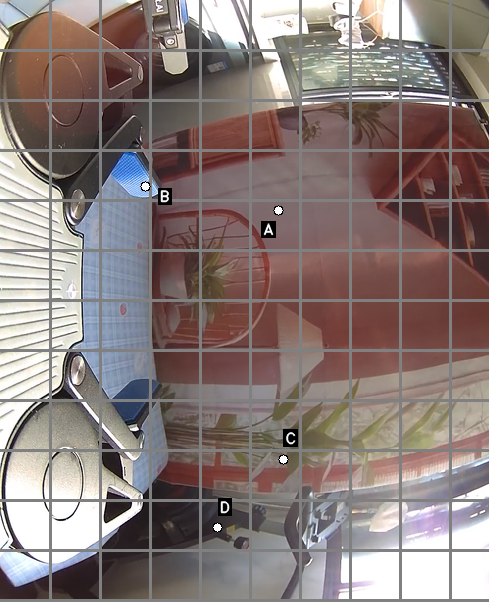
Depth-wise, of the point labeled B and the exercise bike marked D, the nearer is the point labeled B.
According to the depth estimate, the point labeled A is 77.3 centimetres from the camera.
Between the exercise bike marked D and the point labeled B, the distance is 100.8 centimetres.
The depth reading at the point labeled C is 72.9 centimetres.
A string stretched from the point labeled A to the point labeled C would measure 75.0 centimetres.
